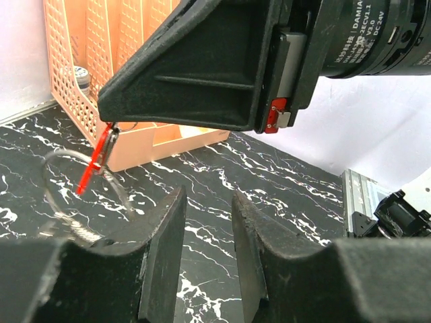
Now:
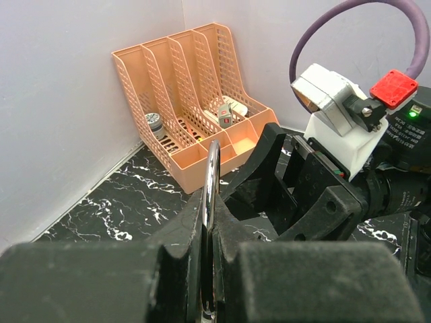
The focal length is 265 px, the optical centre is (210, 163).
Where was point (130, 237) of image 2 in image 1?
[13, 217]
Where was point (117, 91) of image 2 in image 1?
[35, 17]
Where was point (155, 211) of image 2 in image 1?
[62, 186]
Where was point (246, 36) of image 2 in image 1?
hidden
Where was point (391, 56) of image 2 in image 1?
hidden
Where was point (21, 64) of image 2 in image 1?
out of view
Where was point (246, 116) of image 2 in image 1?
hidden
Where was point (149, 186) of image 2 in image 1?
[57, 153]
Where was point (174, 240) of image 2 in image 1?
on the gripper
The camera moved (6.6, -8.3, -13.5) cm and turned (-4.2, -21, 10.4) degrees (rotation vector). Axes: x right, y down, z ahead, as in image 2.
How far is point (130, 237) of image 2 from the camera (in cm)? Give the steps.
Same point in image 1: (13, 217)
Lens distortion: small
Corrected for the turn = (13, 217) rotated by (4.2, 21, -10.4) degrees = (146, 211)
Shift in y = 211 − 237 = -26 px
Pixels from centre = 211 − 163 = 48 px
Depth = (focal length × move down − pixels from centre × move ahead) / shift = (265 × (-8.3) − 48 × (-13.5)) / (-26) = (-2199.5 − (-648)) / (-26) = -1551.5 / (-26) = 59.7 cm
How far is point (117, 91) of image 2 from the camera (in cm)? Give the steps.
Same point in image 1: (35, 17)
Lens distortion: small
Corrected for the turn = (35, 17) rotated by (4.2, 21, -10.4) degrees = (127, 39)
Shift in y = 39 − 91 = -52 px
Pixels from centre = 39 − 163 = -124 px
Depth = (focal length × move down − pixels from centre × move ahead) / shift = (265 × (-8.3) − (-124) × (-13.5)) / (-52) = (-2199.5 − 1674) / (-52) = -3873.5 / (-52) = 74.5 cm
